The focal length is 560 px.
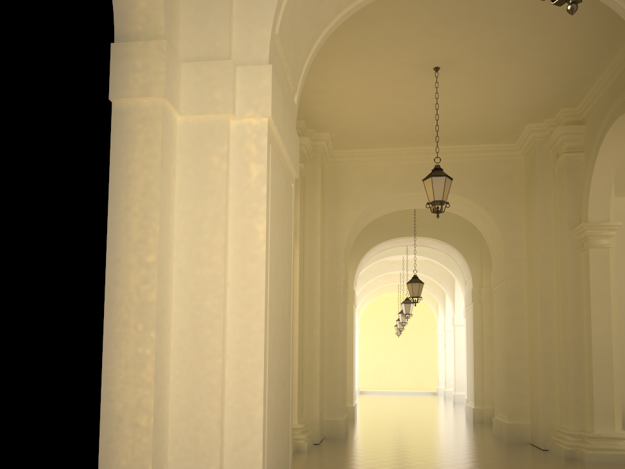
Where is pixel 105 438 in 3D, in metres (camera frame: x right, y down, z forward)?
(-1.47, 1.43, 3.79)

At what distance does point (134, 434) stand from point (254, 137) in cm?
244

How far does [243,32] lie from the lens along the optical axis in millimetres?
4815

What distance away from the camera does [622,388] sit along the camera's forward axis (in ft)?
51.2

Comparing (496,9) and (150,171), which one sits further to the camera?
(496,9)

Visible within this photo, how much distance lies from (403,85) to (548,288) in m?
4.92

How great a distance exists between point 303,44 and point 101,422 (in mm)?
3990

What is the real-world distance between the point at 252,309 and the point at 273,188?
1.09m

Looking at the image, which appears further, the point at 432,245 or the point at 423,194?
the point at 432,245

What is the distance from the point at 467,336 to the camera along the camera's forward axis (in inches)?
691

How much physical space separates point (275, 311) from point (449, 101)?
760cm

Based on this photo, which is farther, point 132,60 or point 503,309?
point 503,309

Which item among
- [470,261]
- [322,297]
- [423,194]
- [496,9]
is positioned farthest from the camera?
[470,261]

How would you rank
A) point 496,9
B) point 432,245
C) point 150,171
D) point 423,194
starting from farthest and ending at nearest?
point 432,245
point 423,194
point 496,9
point 150,171

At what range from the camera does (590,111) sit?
35.3 feet

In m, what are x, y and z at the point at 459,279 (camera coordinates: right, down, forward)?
(5.82, 1.76, 22.09)

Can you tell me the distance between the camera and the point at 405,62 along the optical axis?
9716 mm

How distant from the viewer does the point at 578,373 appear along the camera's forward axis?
33.1 ft

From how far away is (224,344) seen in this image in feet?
13.8

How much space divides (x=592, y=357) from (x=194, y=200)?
27.5 feet

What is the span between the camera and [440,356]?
32453 mm

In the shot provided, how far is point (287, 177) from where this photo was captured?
216 inches

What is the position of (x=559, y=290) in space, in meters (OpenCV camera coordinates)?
(4.90, 1.09, 11.02)
